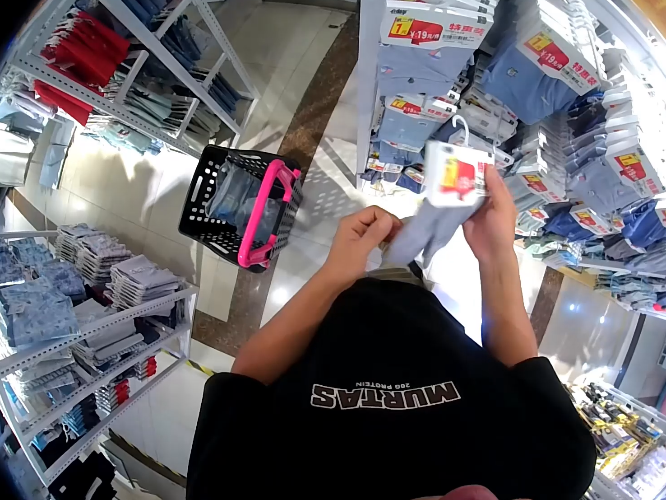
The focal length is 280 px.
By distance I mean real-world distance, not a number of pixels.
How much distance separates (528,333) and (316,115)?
161.7 centimetres

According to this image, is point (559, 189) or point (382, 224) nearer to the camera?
point (382, 224)

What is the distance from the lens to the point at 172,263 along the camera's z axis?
1682 millimetres

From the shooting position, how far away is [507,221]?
291 millimetres

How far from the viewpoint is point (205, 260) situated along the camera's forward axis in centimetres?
165.5

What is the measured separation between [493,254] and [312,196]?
1.33m

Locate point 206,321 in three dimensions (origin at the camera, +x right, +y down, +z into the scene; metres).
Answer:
(-0.883, 0.470, 1.721)

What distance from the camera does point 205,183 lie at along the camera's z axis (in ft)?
3.69

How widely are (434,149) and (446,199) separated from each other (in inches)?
2.13

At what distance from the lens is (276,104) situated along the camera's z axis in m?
1.55

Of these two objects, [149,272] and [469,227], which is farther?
[149,272]

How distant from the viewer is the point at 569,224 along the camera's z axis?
0.52 metres

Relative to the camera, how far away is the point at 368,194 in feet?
4.87

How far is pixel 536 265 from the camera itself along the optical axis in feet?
5.12

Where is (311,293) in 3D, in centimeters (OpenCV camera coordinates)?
(-2.9, 5.7, 36.6)

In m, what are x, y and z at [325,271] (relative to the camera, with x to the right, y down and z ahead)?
(-0.010, 0.028, 0.360)

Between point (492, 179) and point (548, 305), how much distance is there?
204.3cm

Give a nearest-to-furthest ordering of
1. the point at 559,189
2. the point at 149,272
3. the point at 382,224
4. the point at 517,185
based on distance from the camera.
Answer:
the point at 382,224 → the point at 559,189 → the point at 517,185 → the point at 149,272

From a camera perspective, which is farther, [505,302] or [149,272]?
[149,272]

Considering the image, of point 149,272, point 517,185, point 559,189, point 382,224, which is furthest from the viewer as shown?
point 149,272

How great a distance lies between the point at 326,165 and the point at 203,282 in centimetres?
106.9

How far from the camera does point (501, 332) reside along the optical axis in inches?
13.33

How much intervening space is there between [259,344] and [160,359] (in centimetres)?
165.1
